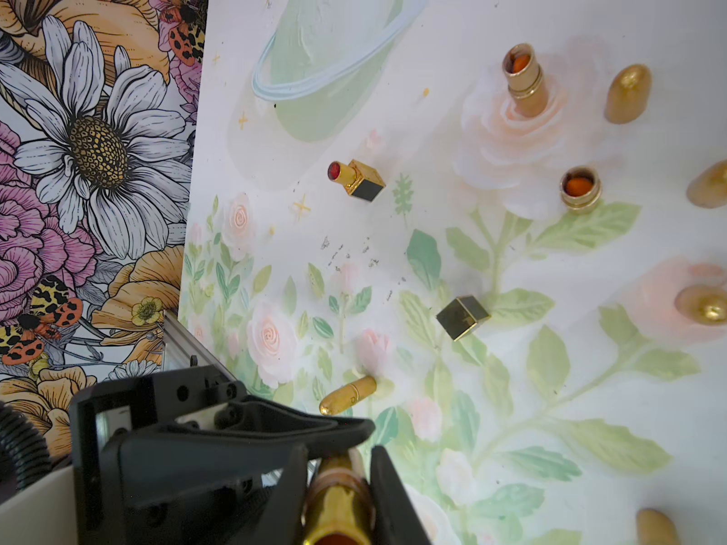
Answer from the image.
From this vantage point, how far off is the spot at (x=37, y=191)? Approximately 434 millimeters.
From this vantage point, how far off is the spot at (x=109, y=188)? Approximately 502 millimeters.
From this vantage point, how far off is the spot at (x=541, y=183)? Approximately 236 millimeters.
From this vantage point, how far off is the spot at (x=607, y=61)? Approximately 216 millimeters.
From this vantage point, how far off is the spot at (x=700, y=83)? Approximately 194 millimeters.
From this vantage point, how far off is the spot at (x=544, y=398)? Approximately 234 millimeters.
